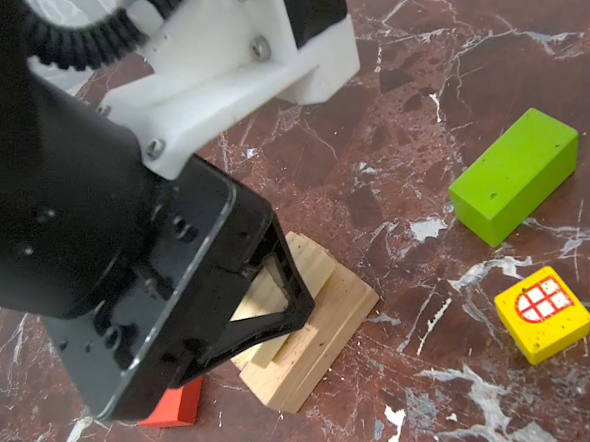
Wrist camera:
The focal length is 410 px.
With the camera turning leftward, would whatever is at the centre of the current view leave the shot earlier or later than the yellow cube seen at 544,314?
Later

To slide the green bar toward the centre of the photo, which side of it should I push, left or right?
Right

